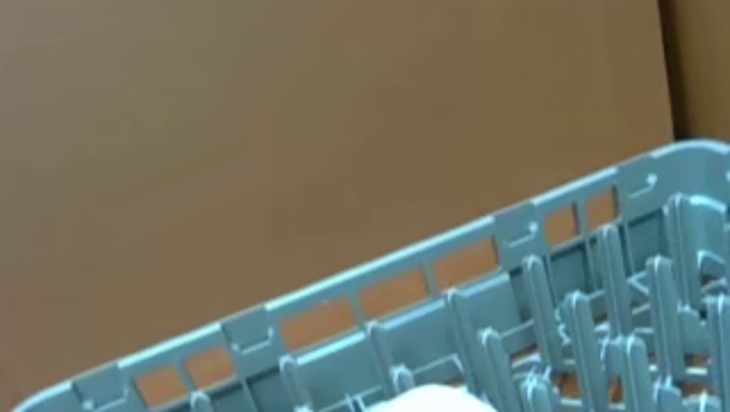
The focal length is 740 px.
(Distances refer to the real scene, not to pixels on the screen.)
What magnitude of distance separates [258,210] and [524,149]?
253mm

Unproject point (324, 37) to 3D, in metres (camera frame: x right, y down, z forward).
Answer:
(-0.032, -0.136, 0.611)

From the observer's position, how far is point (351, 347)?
476mm

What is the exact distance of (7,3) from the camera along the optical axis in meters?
0.541

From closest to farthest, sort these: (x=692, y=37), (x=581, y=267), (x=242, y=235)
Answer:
(x=581, y=267)
(x=242, y=235)
(x=692, y=37)

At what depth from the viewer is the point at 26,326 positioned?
60.8 centimetres

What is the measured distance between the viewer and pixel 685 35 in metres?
0.709

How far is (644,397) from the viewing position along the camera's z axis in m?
0.350

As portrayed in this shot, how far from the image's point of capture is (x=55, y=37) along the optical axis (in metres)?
0.555

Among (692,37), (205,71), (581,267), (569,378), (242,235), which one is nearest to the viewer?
(569,378)

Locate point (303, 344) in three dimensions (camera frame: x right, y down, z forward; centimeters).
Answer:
(-3.9, 9.1, 47.8)

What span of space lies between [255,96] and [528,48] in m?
0.247

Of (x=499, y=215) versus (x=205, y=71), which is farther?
(x=205, y=71)

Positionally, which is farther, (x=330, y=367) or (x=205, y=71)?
(x=205, y=71)

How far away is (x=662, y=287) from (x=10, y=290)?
0.489 metres

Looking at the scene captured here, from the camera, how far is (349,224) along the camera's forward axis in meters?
0.663

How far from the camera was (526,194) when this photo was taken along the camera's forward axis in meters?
0.707

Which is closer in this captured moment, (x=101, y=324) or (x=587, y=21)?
(x=101, y=324)

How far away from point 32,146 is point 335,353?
287mm

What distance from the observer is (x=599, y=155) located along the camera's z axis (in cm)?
71.7

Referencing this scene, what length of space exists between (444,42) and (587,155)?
0.619 feet

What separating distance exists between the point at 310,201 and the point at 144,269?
0.150m

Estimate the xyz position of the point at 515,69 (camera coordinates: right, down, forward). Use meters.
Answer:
(0.136, -0.122, 0.666)
